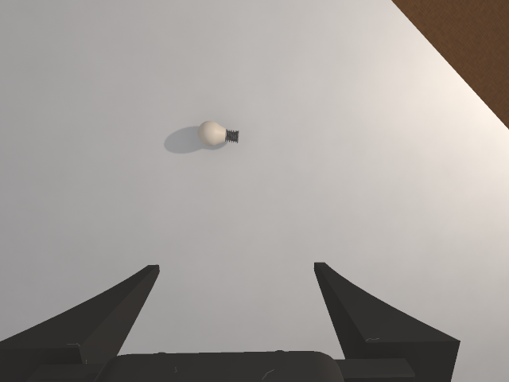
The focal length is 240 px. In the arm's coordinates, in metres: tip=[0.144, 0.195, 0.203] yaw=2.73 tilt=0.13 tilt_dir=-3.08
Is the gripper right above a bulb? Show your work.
Bulb: pixel (215, 134)
Where the gripper would land: (230, 205)
Gap right in the picture ≈ -0.013 m
Gap up in the picture ≈ 0.082 m
Picture right, in the arm's axes = (cos(yaw), sin(yaw)) = (cos(2.73), sin(2.73)) = (-0.916, 0.400)
Picture up, in the arm's axes = (-sin(yaw), cos(yaw)) = (-0.400, -0.916)
Move = gap right · picture right + gap up · picture up = -0.013 · (-0.916, 0.400) + 0.082 · (-0.400, -0.916) = (-0.021, -0.080) m
Goal = tip + move = (0.144, 0.195) + (-0.021, -0.080) = (0.123, 0.115) m
Distance to move = √((-0.021)² + (-0.080)²) = 0.083 m
Lined up (within 0.02 m)? 0.083 ≥ 0.02, so no
